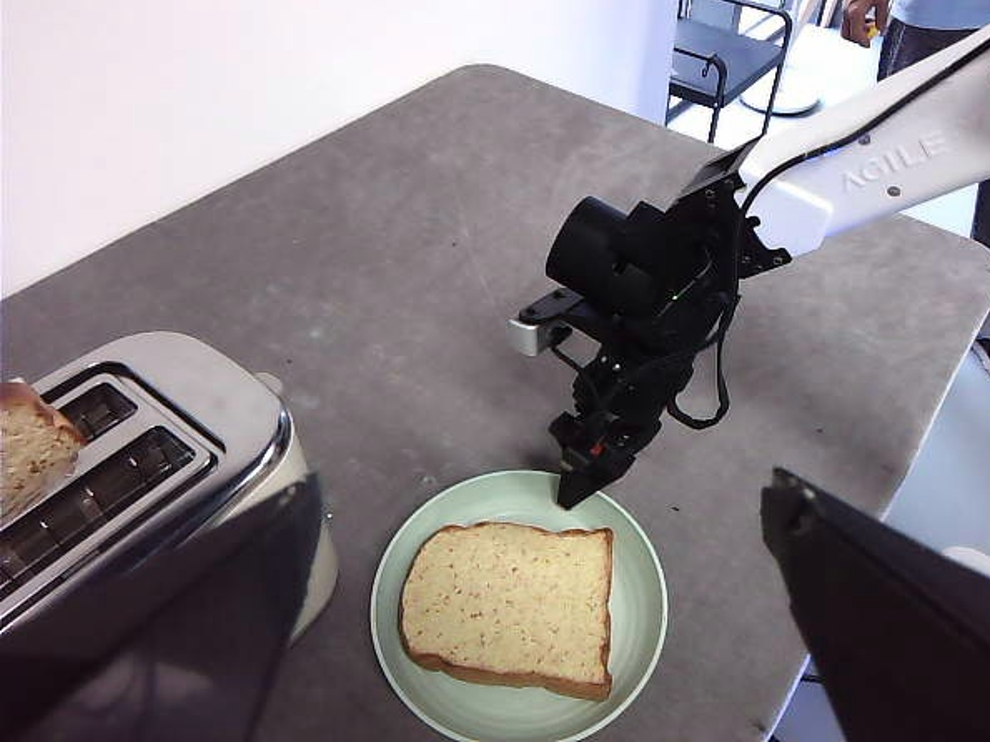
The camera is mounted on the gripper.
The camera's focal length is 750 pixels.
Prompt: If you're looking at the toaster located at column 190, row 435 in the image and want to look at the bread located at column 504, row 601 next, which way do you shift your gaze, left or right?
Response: right

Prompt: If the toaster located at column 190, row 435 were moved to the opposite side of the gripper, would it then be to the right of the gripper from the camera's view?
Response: yes

